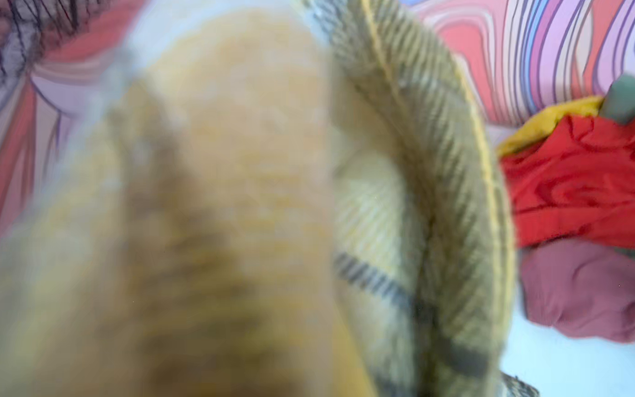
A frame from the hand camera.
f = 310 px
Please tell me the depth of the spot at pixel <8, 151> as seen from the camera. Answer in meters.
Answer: 0.341 m, roughly.
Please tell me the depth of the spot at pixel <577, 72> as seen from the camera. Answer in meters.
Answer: 0.454 m, roughly.
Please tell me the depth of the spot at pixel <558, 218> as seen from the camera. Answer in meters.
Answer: 0.353 m, roughly.
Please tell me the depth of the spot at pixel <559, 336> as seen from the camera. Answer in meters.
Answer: 0.317 m, roughly.
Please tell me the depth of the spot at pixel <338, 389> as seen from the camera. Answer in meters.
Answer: 0.062 m, roughly.
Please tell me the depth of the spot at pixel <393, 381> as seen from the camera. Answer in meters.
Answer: 0.069 m, roughly.
